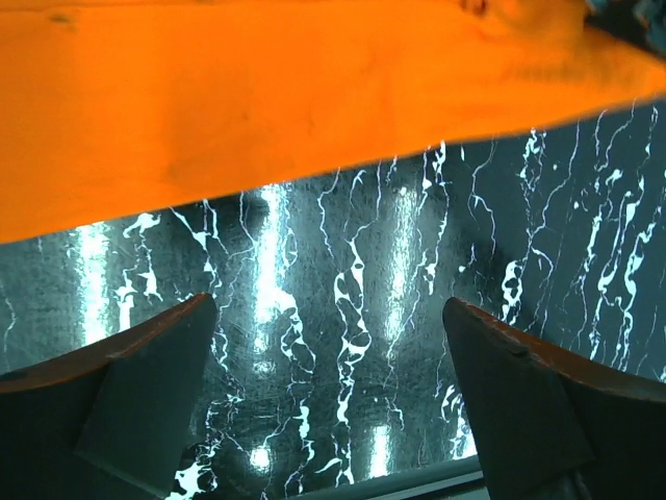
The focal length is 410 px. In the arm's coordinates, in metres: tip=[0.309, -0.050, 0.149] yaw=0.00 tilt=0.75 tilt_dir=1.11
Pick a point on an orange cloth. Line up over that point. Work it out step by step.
Orange cloth: at (139, 106)
Spot straight below the gripper: (254, 241)
Gap right in the image: about -0.064 m
Gap up in the image: about 0.083 m
Image right, in the arm's axes = (cos(yaw), sin(yaw)) = (cos(0.00), sin(0.00)) = (1.000, 0.000)
Image up, in the arm's axes = (-sin(yaw), cos(yaw)) = (0.000, 1.000)
Move = gap right * image right + gap up * image up = -0.064 * (1.000, 0.000) + 0.083 * (0.000, 1.000) = (-0.064, 0.083) m
Goal = tip + move = (0.309, -0.050) + (-0.064, 0.083) = (0.245, 0.033) m
Distance to move = sqrt((-0.064)^2 + 0.083^2) = 0.105 m
Lined up before the move (within 0.02 m)? 0.105 >= 0.02, so no
